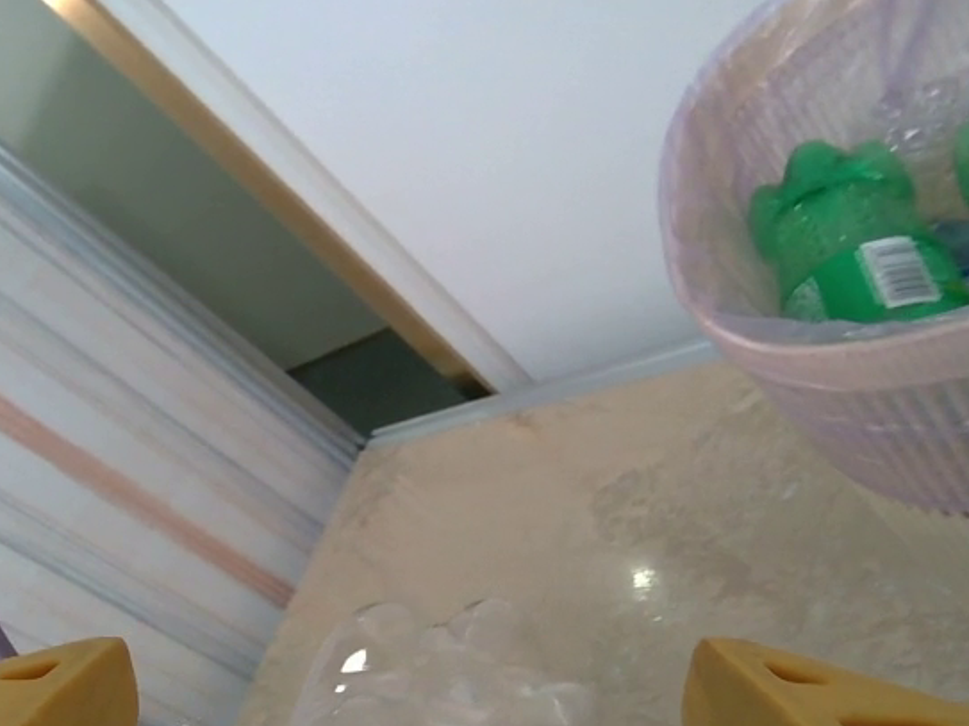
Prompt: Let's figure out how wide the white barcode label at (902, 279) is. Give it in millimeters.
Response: About 20 millimeters.

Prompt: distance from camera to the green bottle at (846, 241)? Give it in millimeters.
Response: Depth: 275 millimeters.

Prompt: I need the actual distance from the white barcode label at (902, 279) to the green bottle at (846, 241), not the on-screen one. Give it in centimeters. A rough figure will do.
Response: About 3 centimeters apart.

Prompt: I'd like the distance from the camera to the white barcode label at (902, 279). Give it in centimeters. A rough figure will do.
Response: About 26 centimeters.

